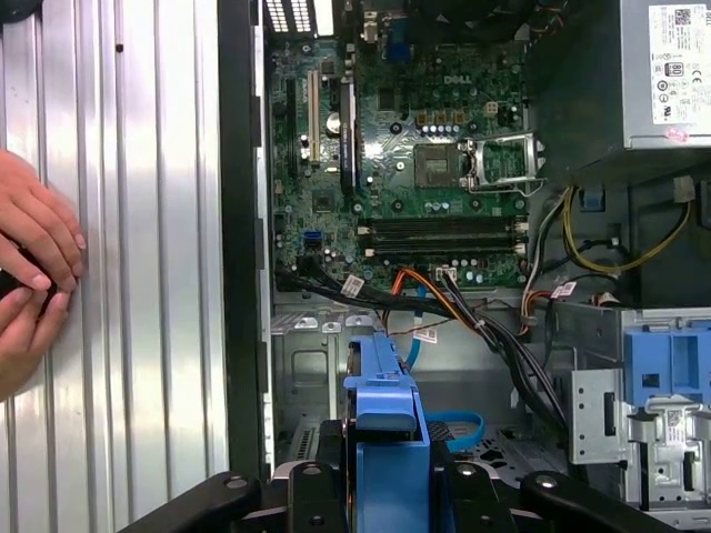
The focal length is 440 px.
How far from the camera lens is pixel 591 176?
376mm

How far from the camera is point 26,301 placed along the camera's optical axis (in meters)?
0.395

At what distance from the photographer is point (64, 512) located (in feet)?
1.466

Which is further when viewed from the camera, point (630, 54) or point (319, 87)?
point (319, 87)

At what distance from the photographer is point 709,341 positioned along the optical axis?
27.5 cm

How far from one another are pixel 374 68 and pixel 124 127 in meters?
0.261

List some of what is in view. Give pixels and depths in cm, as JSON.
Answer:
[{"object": "blue carrier", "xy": [387, 405], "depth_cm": 12.4}]

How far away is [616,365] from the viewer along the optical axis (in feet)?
0.955

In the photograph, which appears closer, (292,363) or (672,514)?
(672,514)

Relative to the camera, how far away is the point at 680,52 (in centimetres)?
28.6

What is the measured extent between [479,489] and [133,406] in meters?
0.440

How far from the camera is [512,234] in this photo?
42.3 cm

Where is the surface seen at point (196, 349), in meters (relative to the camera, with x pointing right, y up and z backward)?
(-0.160, -0.078, -0.446)

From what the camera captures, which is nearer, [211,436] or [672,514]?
[672,514]

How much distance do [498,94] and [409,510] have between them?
0.411 m

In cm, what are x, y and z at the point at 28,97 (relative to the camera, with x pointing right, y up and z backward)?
(-33.3, 18.0, -44.6)

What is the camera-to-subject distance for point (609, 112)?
0.302 m

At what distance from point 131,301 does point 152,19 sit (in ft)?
0.953
